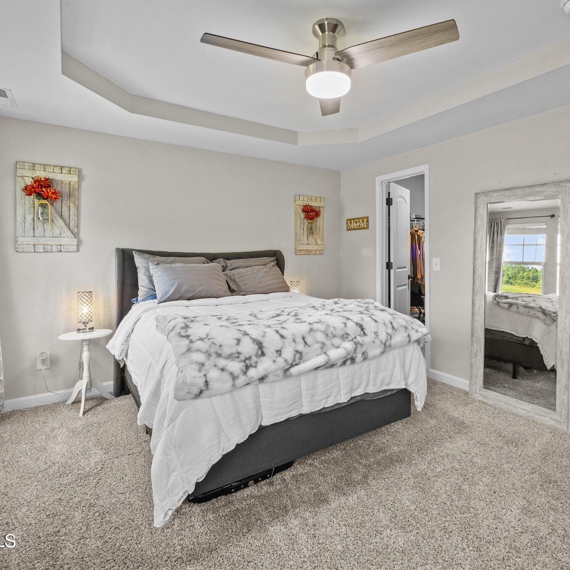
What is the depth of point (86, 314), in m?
2.828
